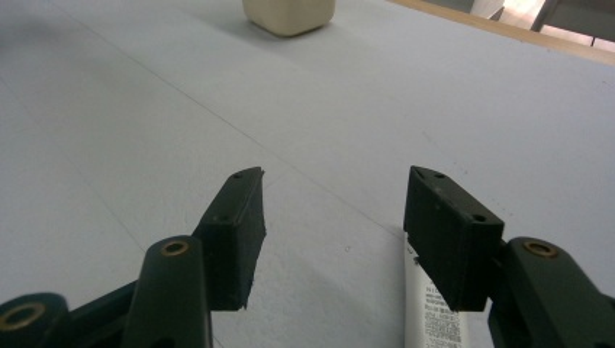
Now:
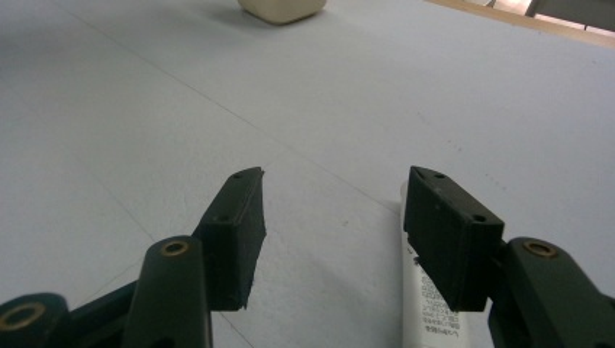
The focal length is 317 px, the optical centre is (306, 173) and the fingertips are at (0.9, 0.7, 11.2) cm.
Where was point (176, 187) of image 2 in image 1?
[176, 205]
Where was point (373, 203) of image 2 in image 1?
[377, 228]
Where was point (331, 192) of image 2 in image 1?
[333, 214]
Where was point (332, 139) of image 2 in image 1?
[336, 159]
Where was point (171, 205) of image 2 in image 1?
[171, 223]
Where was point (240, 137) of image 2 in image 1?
[242, 154]
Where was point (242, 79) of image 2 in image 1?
[247, 93]
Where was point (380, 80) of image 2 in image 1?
[385, 96]
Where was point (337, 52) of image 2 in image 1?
[343, 67]
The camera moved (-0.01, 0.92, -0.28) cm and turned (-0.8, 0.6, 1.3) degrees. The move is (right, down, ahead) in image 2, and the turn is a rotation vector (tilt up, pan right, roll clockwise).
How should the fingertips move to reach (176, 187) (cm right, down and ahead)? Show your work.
Same point in image 1: (176, 205)
Lens distortion: small
Corrected for the turn = (176, 205) rotated by (0.8, -0.6, -1.3) degrees = (173, 204)
Parallax in y = 204 - 187 = 17 px
Pixels from centre = 204 - 173 = 31 px
Depth = (focal length × move down - pixels from centre × move ahead) / parallax = (317 × 0.92 - 31 × (-0.28)) / 17 = (291.64 - (-8.68)) / 17 = 300.32 / 17 = 17.7 cm
Right of the camera = (x - centre x) × depth / focal length = (176 - 306) × 17.7 / 317 = -7.3 cm
Down from the camera = (y - centre y) × depth / focal length = (187 - 173) × 17.7 / 317 = 0.8 cm
From the fingertips = (right, down, depth) - fingertips = (-7.3, 0.8, 17.7) - (0.9, 0.7, 11.2) = (-8.2, 0.1, 6.5) cm
Is that point where the fingertips would close? no
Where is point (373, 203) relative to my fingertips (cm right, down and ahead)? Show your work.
Same point in image 1: (377, 228)
Lens distortion: small
Corrected for the turn = (377, 228) rotated by (0.8, -0.6, -1.3) degrees = (375, 222)
Parallax in y = 222 - 203 = 19 px
Pixels from centre = 222 - 173 = 49 px
Depth = (focal length × move down - pixels from centre × move ahead) / parallax = (317 × 0.92 - 49 × (-0.28)) / 19 = (291.64 - (-13.72)) / 19 = 305.36 / 19 = 16.1 cm
Right of the camera = (x - centre x) × depth / focal length = (373 - 306) × 16.1 / 317 = 3.4 cm
Down from the camera = (y - centre y) × depth / focal length = (203 - 173) × 16.1 / 317 = 1.5 cm
From the fingertips = (right, down, depth) - fingertips = (3.4, 1.5, 16.1) - (0.9, 0.7, 11.2) = (2.5, 0.8, 4.9) cm
Is that point where the fingertips would close? no
